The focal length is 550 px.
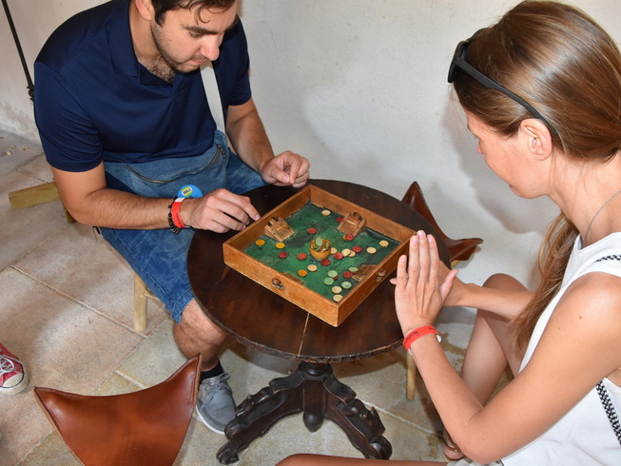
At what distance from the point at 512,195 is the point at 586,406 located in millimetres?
1208

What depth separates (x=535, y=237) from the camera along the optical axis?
2.25 metres

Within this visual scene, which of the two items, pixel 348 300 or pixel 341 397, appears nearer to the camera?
pixel 348 300

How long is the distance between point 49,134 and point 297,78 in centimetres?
118

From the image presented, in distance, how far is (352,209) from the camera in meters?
1.84

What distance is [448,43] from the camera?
2.04 metres

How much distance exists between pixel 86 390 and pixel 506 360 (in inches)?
65.4

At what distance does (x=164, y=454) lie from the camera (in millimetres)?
1404

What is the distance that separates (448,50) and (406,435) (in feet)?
4.90

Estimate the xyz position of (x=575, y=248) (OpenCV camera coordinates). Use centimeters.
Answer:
(62, 4, 126)

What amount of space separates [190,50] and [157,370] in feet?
4.53

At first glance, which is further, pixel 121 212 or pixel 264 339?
pixel 121 212

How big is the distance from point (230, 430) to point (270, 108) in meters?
1.53

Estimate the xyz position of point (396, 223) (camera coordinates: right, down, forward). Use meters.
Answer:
(0.27, -0.03, 1.72)

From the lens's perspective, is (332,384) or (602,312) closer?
(602,312)

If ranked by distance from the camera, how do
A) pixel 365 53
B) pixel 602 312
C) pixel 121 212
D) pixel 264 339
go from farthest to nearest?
1. pixel 365 53
2. pixel 121 212
3. pixel 264 339
4. pixel 602 312

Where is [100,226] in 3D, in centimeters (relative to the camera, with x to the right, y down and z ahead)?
(-75, -2, 197)

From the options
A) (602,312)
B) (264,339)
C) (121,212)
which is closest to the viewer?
(602,312)

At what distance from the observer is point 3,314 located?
103 inches

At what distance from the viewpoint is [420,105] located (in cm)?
224

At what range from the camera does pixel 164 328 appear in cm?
255

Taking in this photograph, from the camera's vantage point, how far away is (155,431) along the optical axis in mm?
1421

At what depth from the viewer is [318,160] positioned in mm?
2744
